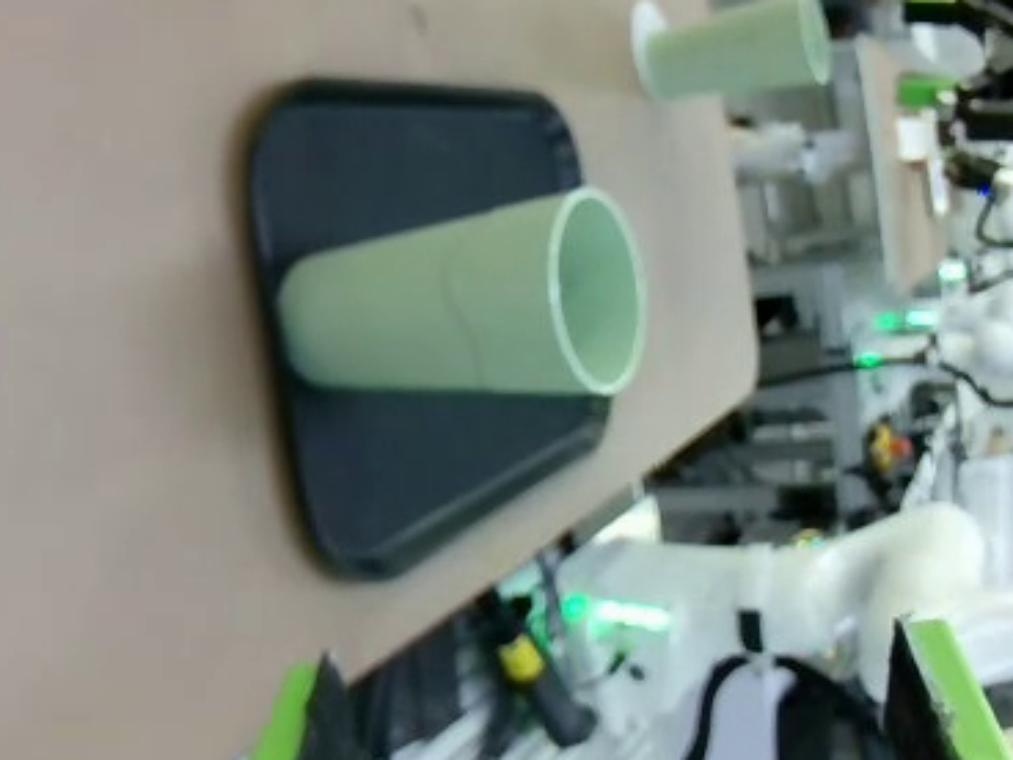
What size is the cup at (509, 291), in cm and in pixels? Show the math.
True span ≈ 17.2 cm
Edges: (279, 291), (642, 291)
Span in pixels = 642 − 279 = 363 px
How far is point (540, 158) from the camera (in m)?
0.71
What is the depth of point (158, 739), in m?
0.38
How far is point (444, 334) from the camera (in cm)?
41.6
